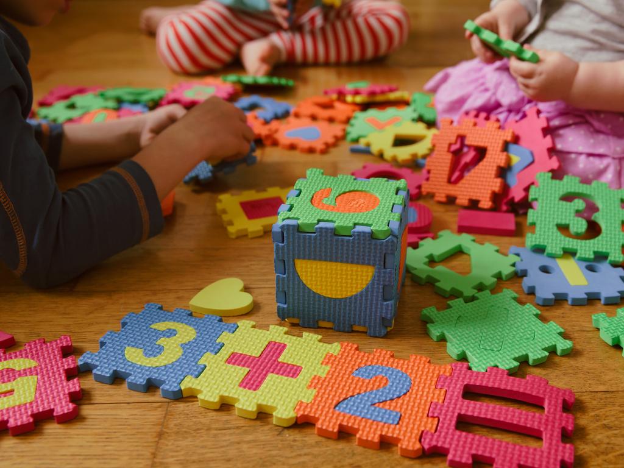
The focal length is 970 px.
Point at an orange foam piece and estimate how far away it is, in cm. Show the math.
Location: (359, 386)
Endpoints: (297, 404), (441, 401)
Size in the image = √((441 - 297)² + (404 - 401)²) = 144 px
Actual size ≈ 11.6 cm
Distance from the camera = focal length · actual size / size in the image = 970 · 11.6 / 144 = 78.1 cm
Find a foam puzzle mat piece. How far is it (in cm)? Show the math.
Location: (261, 372)
Endpoints: (183, 387), (339, 350)
Size in the image = √((339 - 183)² + (387 - 350)²) = 160 px
Actual size ≈ 13.4 cm
Distance from the camera = focal length · actual size / size in the image = 970 · 13.4 / 160 = 81.2 cm
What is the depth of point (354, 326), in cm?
86.6
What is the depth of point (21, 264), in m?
0.896
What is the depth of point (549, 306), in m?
0.904
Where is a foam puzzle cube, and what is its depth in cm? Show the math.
Location: (342, 253)
Endpoints: (331, 326), (352, 177)
Size in the image = √((352 - 331)² + (326 - 177)²) = 150 px
Actual size ≈ 13.2 cm
Distance from the camera = focal length · actual size / size in the image = 970 · 13.2 / 150 = 85.4 cm
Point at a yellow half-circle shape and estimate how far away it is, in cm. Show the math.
Location: (334, 277)
Endpoints: (297, 273), (370, 281)
Size in the image = √((370 - 297)² + (281 - 273)²) = 73 px
Actual size ≈ 6.4 cm
Distance from the camera = focal length · actual size / size in the image = 970 · 6.4 / 73 = 85.0 cm
